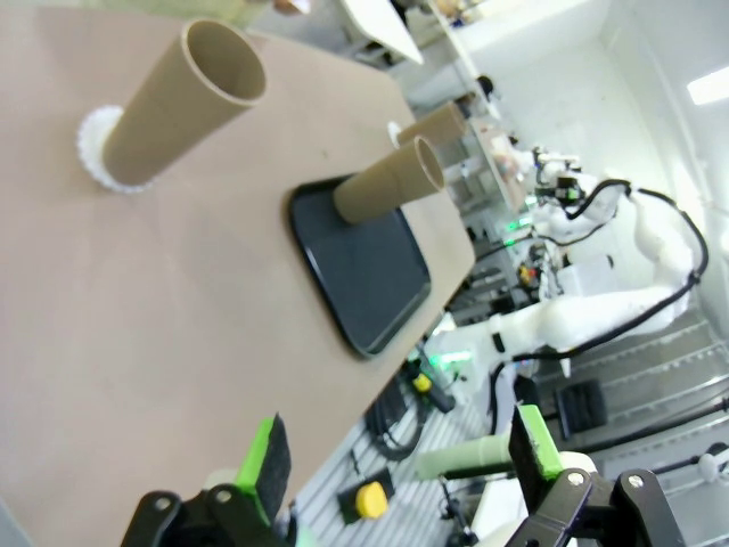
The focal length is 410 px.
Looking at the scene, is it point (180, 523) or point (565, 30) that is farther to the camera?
point (565, 30)

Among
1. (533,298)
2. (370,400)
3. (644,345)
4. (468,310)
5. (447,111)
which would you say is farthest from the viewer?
(644,345)

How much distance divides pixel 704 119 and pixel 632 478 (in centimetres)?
448.0

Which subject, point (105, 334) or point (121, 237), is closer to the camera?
point (105, 334)

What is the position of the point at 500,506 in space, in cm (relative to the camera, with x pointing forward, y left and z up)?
(90.7, -34.7, -57.6)

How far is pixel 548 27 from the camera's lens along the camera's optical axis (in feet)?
9.947

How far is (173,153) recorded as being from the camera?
31.2 centimetres

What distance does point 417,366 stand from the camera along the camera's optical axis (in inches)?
36.74

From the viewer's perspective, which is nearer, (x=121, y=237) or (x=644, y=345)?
(x=121, y=237)

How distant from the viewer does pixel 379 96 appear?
96.9 cm

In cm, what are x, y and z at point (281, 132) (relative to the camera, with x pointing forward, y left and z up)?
(57.7, 12.1, 21.6)

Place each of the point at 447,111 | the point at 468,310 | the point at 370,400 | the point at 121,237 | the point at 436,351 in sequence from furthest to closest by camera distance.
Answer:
the point at 468,310
the point at 436,351
the point at 447,111
the point at 370,400
the point at 121,237

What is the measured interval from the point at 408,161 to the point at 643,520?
0.526 meters

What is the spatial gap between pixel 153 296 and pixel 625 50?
5236 mm

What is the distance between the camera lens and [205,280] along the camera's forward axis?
0.393 metres

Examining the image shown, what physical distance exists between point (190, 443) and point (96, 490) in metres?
0.100

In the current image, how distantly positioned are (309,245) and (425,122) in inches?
21.32

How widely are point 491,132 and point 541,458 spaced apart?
238.2 centimetres

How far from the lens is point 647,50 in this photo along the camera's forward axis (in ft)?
10.339

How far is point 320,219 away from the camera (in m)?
0.592

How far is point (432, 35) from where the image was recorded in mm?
3101

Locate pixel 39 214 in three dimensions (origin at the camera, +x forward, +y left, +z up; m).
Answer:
(0.261, 0.264, 0.053)

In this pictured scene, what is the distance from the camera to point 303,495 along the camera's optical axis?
0.588m
